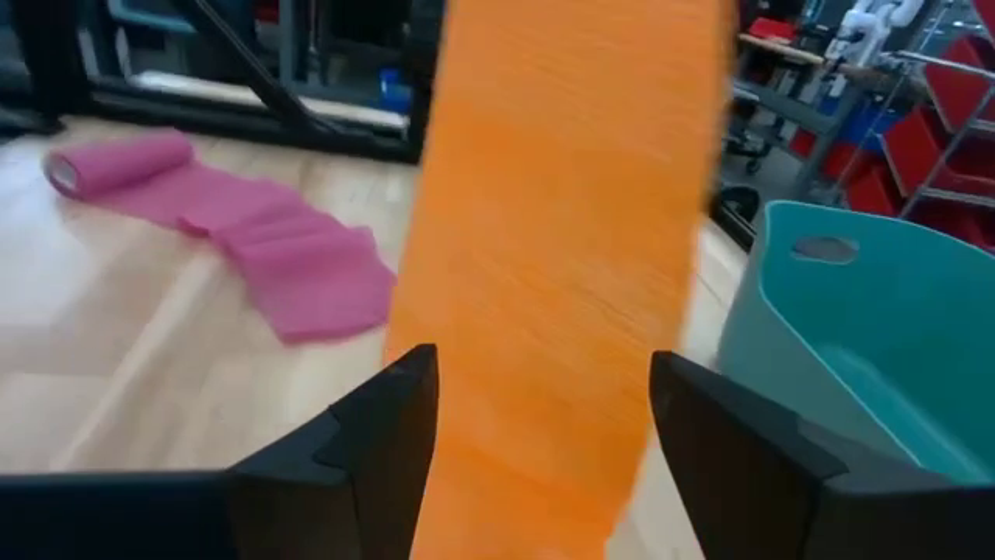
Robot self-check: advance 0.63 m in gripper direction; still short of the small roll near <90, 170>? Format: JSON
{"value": false}

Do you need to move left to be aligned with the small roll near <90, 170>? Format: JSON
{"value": true}

